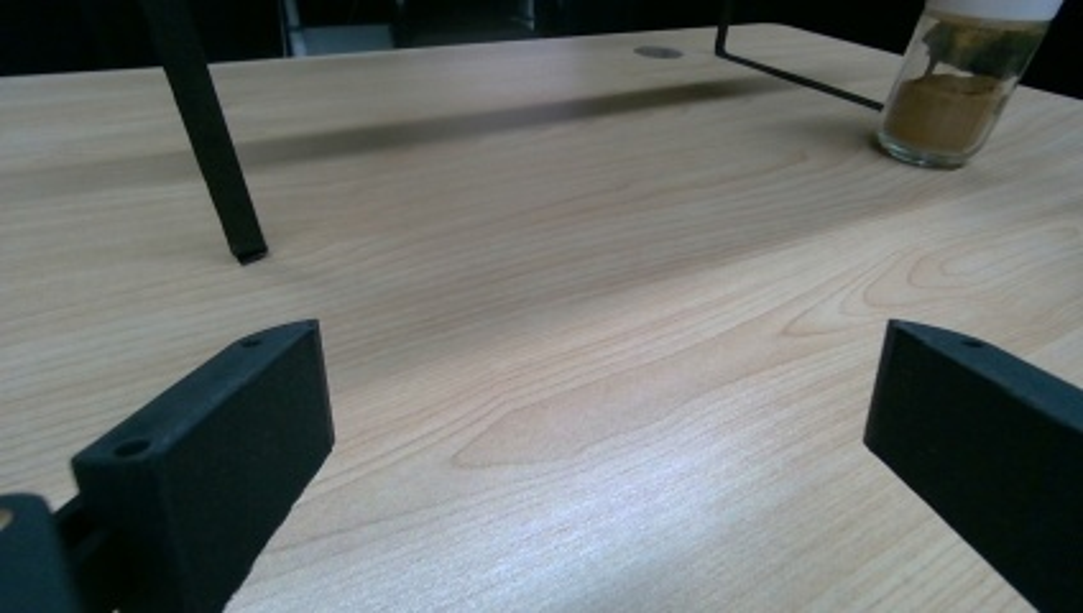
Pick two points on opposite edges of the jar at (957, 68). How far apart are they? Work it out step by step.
True size ≈ 5.0 cm
Opposite edges: (910, 45), (1011, 95)
Size in pixels = sqrt((1011 - 910)^2 + (95 - 45)^2) = 113 px
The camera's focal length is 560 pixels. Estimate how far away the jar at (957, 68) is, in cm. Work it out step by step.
Distance from the camera = focal length * true size / size in pixels = 560 * 5.0 / 113 = 24.8 cm
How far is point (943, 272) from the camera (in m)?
0.21
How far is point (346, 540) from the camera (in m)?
0.11
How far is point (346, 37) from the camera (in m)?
1.50
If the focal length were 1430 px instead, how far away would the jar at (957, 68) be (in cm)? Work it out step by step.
Distance from the camera = focal length * true size / size in pixels = 1430 * 5.0 / 113 = 63.3 cm
